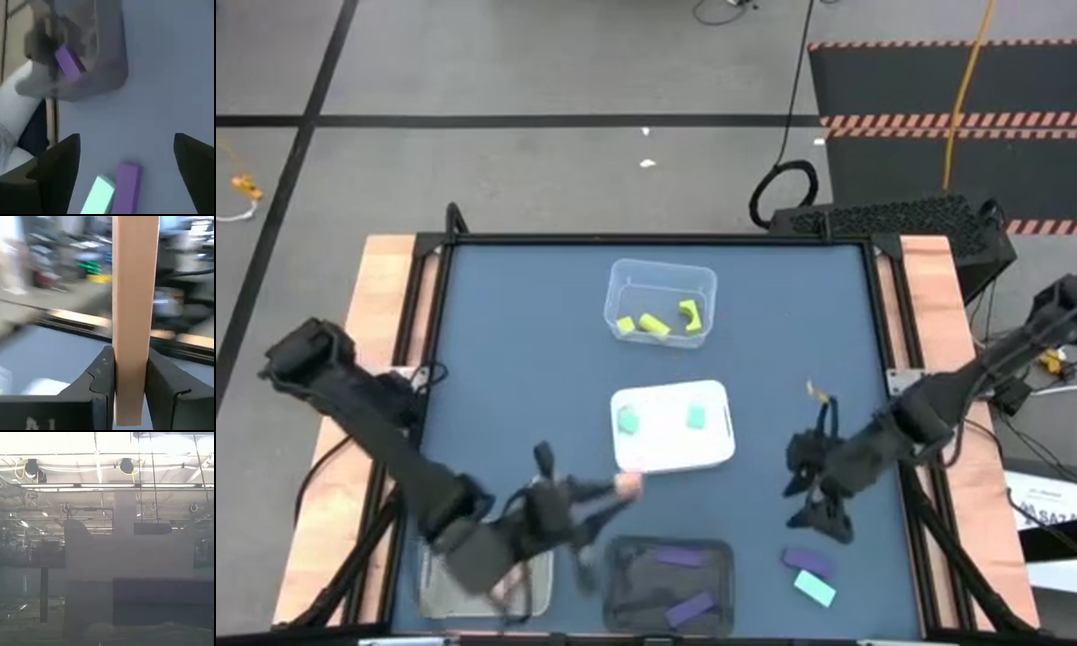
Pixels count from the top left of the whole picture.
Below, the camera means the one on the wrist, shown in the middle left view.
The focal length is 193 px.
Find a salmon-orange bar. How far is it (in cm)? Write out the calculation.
Position in the image: (134, 305)
Edges: (113, 320), (151, 321)
Size in pixels = sqrt((151 - 113)**2 + (321 - 320)**2) = 38 px
Real size ~ 1.6 cm
Distance from the camera = focal length * real size / size in pixels = 193 * 1.6 / 38 = 8.1 cm
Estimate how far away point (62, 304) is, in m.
3.49
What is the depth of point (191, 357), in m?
0.58
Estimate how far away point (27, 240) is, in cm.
392.9
